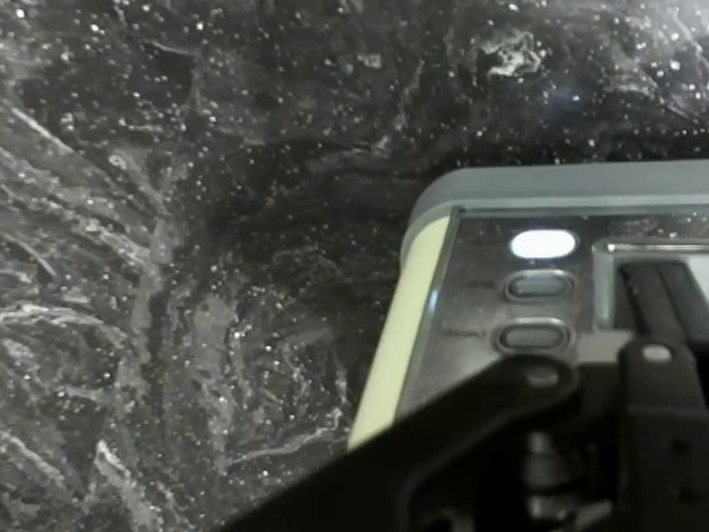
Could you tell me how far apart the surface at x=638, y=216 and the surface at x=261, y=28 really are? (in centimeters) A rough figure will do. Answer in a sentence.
Between the surface at x=638, y=216 and the surface at x=261, y=28, the distance is 12 cm.
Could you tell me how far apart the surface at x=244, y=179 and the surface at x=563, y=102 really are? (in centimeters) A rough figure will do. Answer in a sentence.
Between the surface at x=244, y=179 and the surface at x=563, y=102, the distance is 11 cm.
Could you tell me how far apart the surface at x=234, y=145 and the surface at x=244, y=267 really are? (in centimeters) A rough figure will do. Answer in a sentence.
Between the surface at x=234, y=145 and the surface at x=244, y=267, the distance is 5 cm.
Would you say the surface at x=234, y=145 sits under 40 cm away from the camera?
Yes.
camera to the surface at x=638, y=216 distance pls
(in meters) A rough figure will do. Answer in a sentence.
The surface at x=638, y=216 has a depth from the camera of 0.20 m.
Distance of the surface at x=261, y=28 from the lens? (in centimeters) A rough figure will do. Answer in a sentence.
The distance from the camera to the surface at x=261, y=28 is 24 cm.
